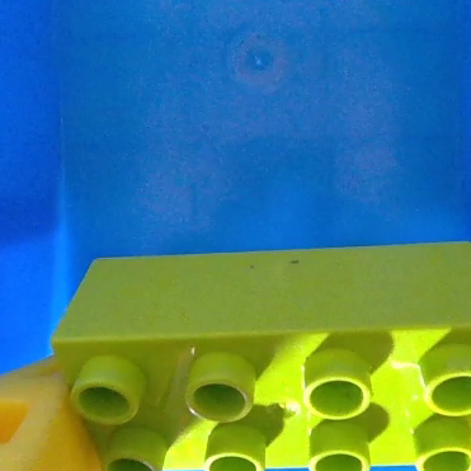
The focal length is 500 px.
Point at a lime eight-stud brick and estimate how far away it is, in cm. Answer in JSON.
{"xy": [334, 362], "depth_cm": 7.0}
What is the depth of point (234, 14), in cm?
15.7
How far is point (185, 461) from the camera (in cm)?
8.4
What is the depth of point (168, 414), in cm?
7.8
